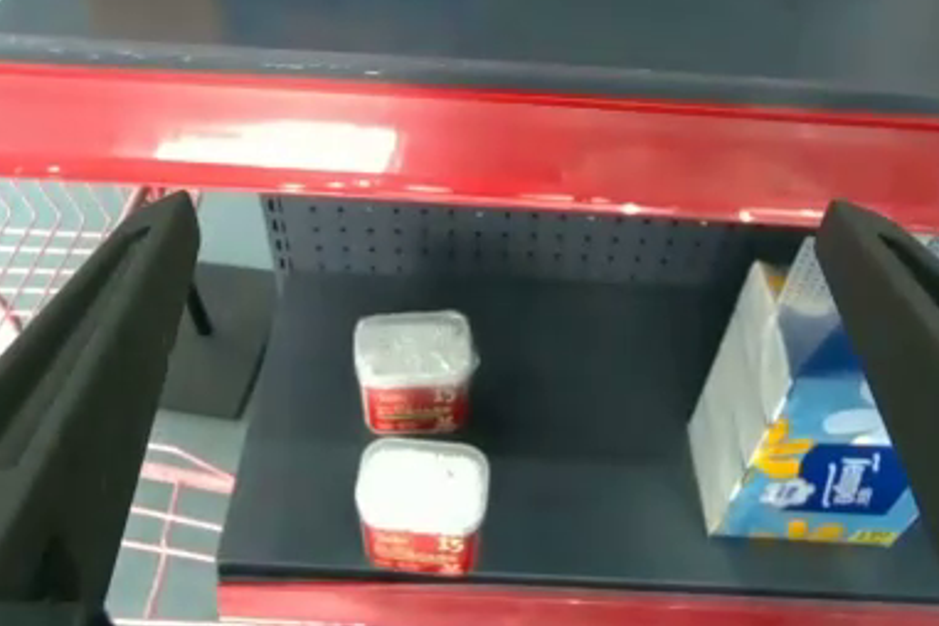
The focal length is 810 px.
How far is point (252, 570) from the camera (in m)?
0.575
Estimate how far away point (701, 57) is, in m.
0.281
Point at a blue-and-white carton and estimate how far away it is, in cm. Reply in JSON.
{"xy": [812, 420], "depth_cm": 48.0}
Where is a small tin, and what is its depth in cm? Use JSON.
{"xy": [412, 375], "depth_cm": 60.2}
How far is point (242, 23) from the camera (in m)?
0.289
